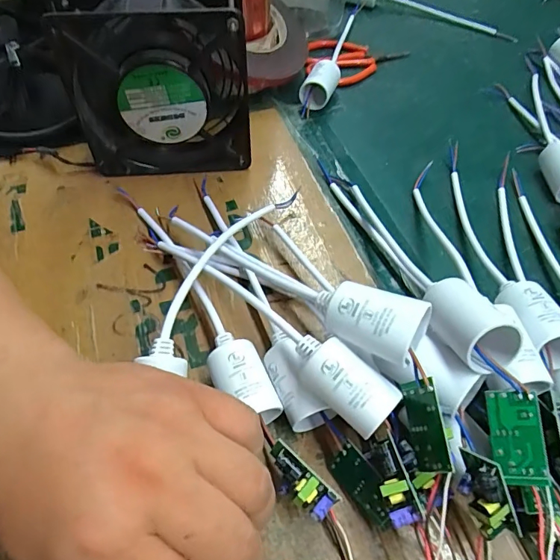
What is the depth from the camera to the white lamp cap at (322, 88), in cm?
41.7
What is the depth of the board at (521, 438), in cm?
19.3
